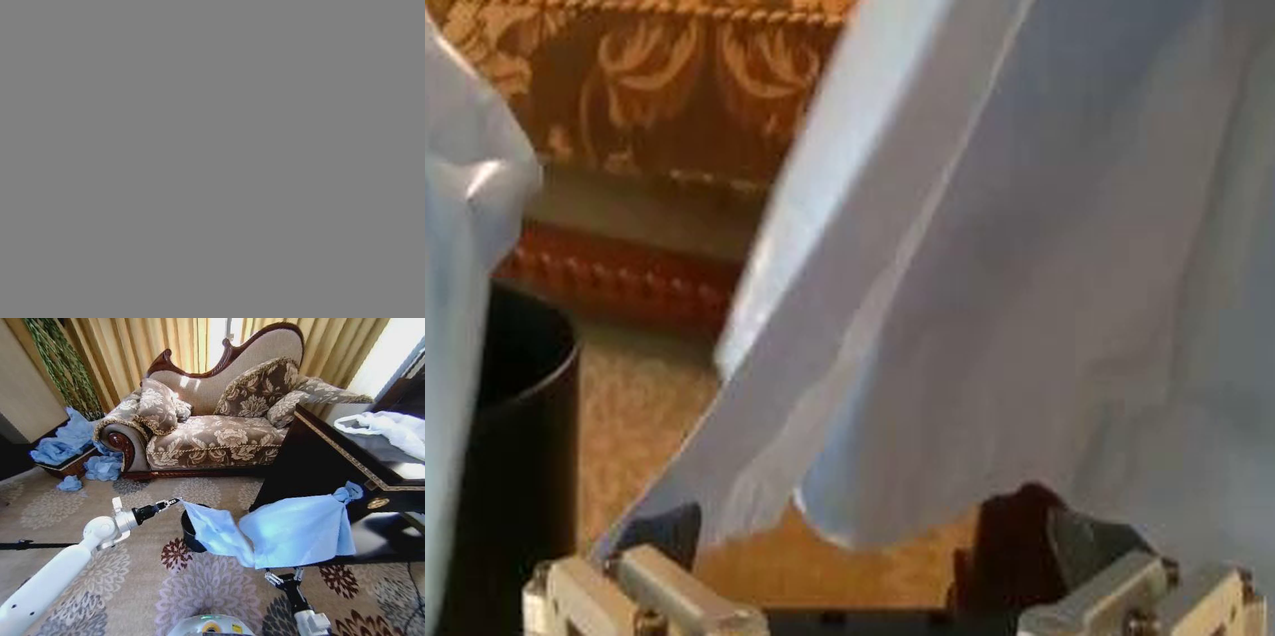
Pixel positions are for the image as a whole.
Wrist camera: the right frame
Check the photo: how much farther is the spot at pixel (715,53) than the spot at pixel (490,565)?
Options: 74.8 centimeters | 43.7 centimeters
43.7 centimeters
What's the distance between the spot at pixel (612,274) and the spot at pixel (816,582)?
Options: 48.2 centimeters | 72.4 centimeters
48.2 centimeters
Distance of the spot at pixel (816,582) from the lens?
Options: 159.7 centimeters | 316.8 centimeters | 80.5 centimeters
80.5 centimeters
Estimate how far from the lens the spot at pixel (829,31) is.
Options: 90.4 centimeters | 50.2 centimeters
90.4 centimeters
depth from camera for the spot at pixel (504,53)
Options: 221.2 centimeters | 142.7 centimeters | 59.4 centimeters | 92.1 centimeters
92.1 centimeters
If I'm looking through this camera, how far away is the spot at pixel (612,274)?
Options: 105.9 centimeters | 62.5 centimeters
105.9 centimeters
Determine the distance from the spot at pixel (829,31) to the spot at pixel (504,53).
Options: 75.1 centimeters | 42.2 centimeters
42.2 centimeters
